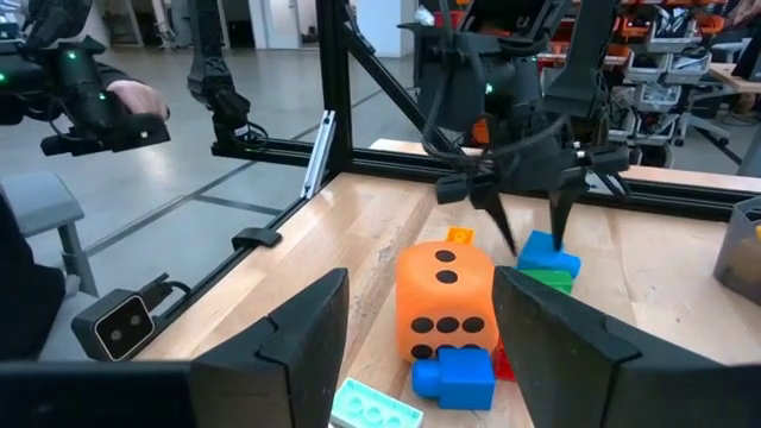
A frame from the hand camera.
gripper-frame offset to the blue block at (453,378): Right 1.6 inches, then down 6.0 inches, then forward 4.8 inches.
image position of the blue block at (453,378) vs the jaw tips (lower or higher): Lower.
